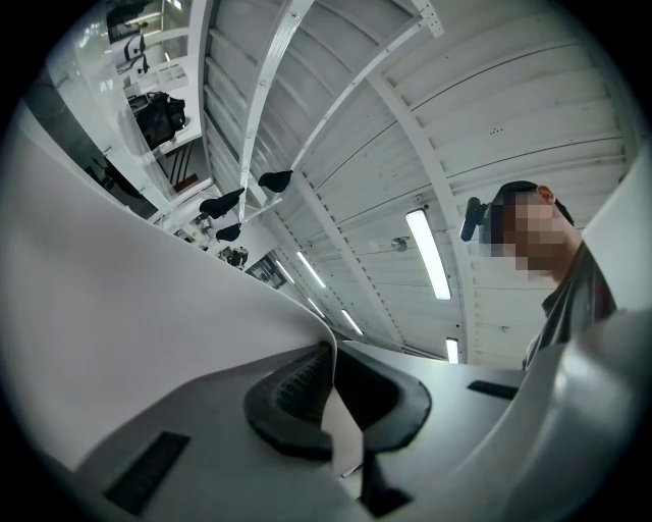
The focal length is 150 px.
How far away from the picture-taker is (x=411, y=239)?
6.003 feet

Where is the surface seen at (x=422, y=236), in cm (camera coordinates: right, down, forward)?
(91.2, -25.1, 134.2)

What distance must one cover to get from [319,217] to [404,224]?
144.9 centimetres

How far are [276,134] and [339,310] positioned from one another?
4.066 metres

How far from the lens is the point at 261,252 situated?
160.06 inches

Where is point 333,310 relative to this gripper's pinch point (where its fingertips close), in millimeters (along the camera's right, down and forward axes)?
(151, 1312, 4084)

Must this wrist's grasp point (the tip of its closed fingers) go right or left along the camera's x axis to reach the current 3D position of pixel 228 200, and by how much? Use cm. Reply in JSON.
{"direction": "left", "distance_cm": 57.4}

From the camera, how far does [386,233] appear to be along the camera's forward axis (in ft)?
6.776

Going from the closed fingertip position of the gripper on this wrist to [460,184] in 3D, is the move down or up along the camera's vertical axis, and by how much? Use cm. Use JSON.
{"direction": "up", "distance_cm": 77.5}

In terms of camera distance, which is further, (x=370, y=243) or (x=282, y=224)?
(x=282, y=224)

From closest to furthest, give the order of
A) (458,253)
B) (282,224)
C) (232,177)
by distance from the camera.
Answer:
(232,177)
(458,253)
(282,224)

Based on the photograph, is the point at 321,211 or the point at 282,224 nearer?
the point at 321,211

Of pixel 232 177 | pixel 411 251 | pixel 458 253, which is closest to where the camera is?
pixel 232 177

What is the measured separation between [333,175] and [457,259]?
191.4cm

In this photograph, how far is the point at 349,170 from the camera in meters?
1.828

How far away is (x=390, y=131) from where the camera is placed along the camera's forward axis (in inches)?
46.98

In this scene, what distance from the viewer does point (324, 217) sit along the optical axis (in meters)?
2.649

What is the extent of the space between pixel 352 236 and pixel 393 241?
40.52 inches

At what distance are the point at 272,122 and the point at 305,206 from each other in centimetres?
202.4

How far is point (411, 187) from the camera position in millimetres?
1442

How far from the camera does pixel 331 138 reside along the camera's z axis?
64.88 inches

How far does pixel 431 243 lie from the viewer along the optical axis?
1310mm

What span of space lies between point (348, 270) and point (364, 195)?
1.647m

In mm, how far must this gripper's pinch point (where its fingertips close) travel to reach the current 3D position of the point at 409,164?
1786

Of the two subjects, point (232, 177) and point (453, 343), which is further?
point (453, 343)

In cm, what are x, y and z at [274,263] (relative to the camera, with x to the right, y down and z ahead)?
(-140.6, 4.4, 391.9)

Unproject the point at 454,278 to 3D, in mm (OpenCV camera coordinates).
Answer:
(1630, 218, 1643)
